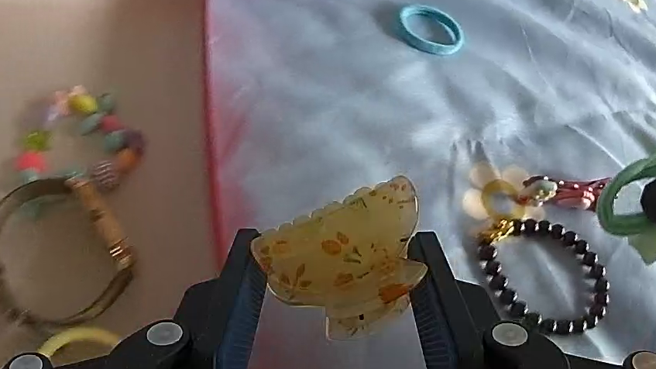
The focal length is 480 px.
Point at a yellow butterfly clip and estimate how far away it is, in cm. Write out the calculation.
Position in the image: (338, 258)
Edges: (280, 298), (408, 241)
Apparent size = sqrt((408 - 280)**2 + (298 - 241)**2) = 140 px
Physical size ~ 3.2 cm
Distance from the camera = focal length * physical size / apparent size = 480 * 3.2 / 140 = 11.0 cm
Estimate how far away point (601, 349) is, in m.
0.167
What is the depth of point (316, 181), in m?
0.204
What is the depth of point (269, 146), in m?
0.211
